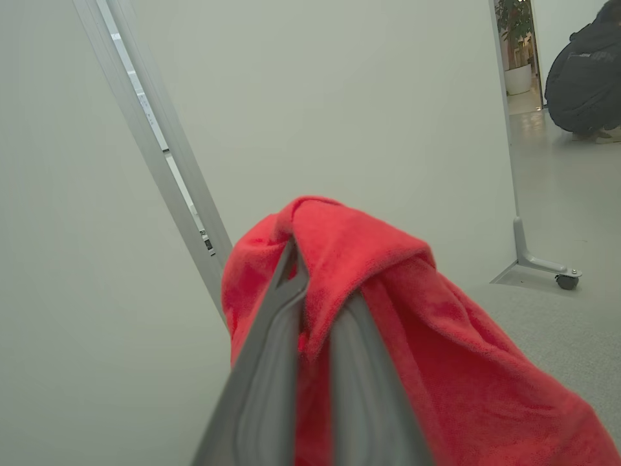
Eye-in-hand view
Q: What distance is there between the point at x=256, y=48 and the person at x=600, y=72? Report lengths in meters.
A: Estimated: 2.232 meters.
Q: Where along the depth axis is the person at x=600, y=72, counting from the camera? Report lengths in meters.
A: About 1.768 meters from the camera.
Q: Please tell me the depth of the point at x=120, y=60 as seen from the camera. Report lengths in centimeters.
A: Its depth is about 47.8 centimeters.
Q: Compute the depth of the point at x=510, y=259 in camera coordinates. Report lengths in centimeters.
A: It's about 118.4 centimeters away.
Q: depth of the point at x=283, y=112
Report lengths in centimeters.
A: The point at x=283, y=112 sits about 63.5 centimeters away.
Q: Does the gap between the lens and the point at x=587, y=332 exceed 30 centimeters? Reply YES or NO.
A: YES
